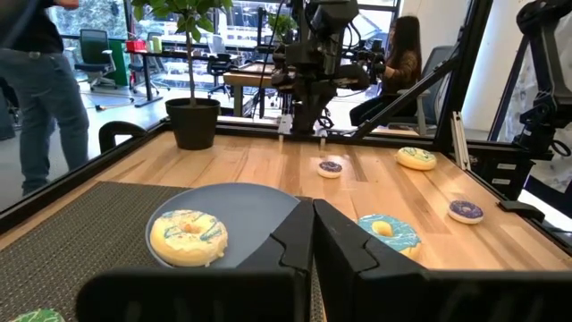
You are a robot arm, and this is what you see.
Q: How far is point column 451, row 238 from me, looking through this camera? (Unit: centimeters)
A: 40.2 centimeters.
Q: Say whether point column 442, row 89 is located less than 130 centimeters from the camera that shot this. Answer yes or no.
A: Yes.
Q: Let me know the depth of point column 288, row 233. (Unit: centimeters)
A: 7.6 centimeters.
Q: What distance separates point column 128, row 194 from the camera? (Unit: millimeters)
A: 448 millimeters.
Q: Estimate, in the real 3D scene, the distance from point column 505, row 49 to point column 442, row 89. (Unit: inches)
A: 130.0 inches.
